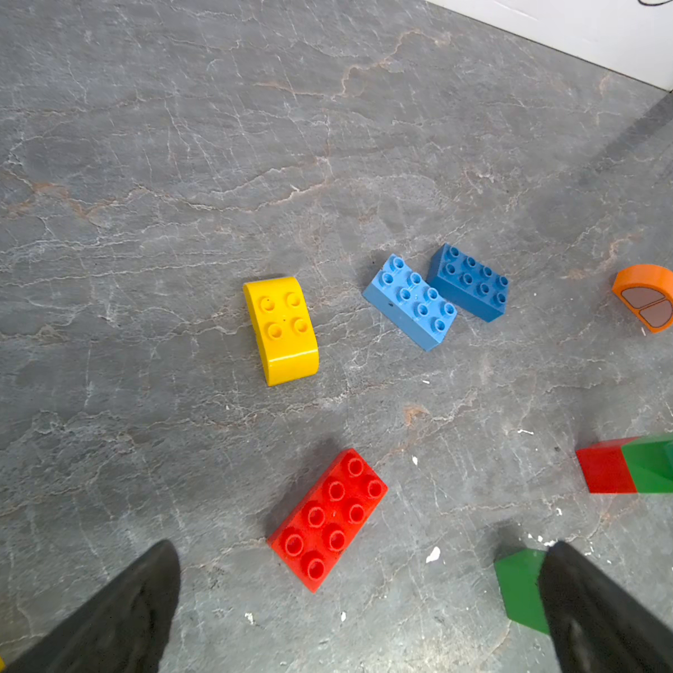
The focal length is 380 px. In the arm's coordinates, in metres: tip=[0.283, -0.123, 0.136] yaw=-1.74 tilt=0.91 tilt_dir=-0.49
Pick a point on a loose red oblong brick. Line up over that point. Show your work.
Loose red oblong brick: at (328, 517)
Going straight down, the gripper lands at: (278, 525)
Gap right in the picture ≈ 0.026 m
Gap up in the picture ≈ 0.003 m
Picture right, in the arm's axes = (cos(yaw), sin(yaw)) = (cos(-1.74), sin(-1.74)) = (-0.168, -0.986)
Picture up, in the arm's axes = (-sin(yaw), cos(yaw)) = (0.986, -0.168)
Move = gap right × picture right + gap up × picture up = 0.026 × (-0.168, -0.986) + 0.003 × (0.986, -0.168) = (-0.001, -0.026) m
Goal = tip + move = (0.283, -0.123) + (-0.001, -0.026) = (0.282, -0.149) m
Length of the move = √((-0.001)² + (-0.026)²) = 0.026 m
Lined up already (within 0.02 m)? 0.026 ≥ 0.02, so no
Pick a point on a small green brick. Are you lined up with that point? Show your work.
Small green brick: at (519, 589)
Going straight down, the gripper lands at: (278, 525)
Gap right in the picture ≈ 0.148 m
Gap up in the picture ≈ -0.036 m
Picture right, in the arm's axes = (cos(yaw), sin(yaw)) = (cos(-1.74), sin(-1.74)) = (-0.168, -0.986)
Picture up, in the arm's axes = (-sin(yaw), cos(yaw)) = (0.986, -0.168)
Move = gap right × picture right + gap up × picture up = 0.148 × (-0.168, -0.986) + (-0.036) × (0.986, -0.168) = (-0.060, -0.140) m
Goal = tip + move = (0.283, -0.123) + (-0.060, -0.140) = (0.223, -0.263) m
Length of the move = √((-0.060)² + (-0.140)²) = 0.152 m
Lined up (within 0.02 m)? 0.152 ≥ 0.02, so no
